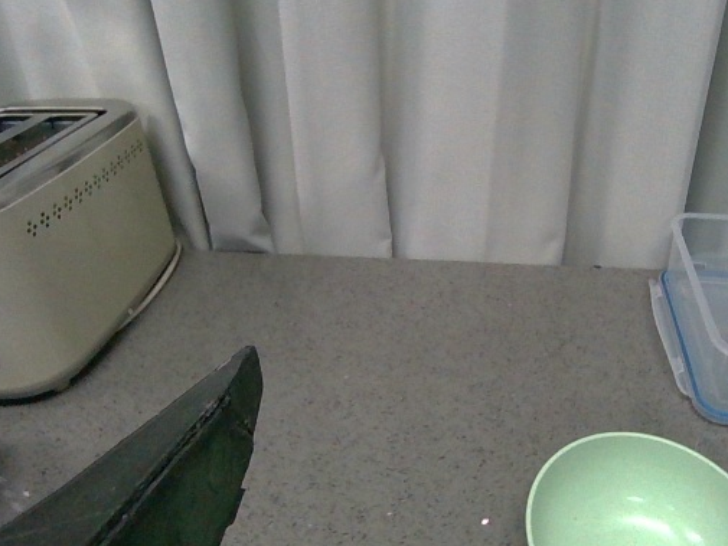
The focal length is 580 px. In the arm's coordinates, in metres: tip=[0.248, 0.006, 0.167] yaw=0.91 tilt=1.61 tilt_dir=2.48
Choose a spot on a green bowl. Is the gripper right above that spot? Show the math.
Green bowl: at (652, 513)
Spot straight below the gripper: below the image
Offset right in the image ≈ 0.121 m
Offset up in the image ≈ 0.162 m
Image right, in the arm's axes = (cos(yaw), sin(yaw)) = (cos(0.91), sin(0.91)) = (0.614, 0.790)
Image up, in the arm's axes = (-sin(yaw), cos(yaw)) = (-0.790, 0.614)
Move = offset right · image right + offset up · image up = 0.121 · (0.614, 0.790) + 0.162 · (-0.790, 0.614) = (-0.054, 0.195) m
Goal = tip + move = (0.248, 0.006) + (-0.054, 0.195) = (0.194, 0.201) m
Length of the move = √((-0.054)² + 0.195²) = 0.202 m
Lined up (within 0.02 m)? 0.202 ≥ 0.02, so no
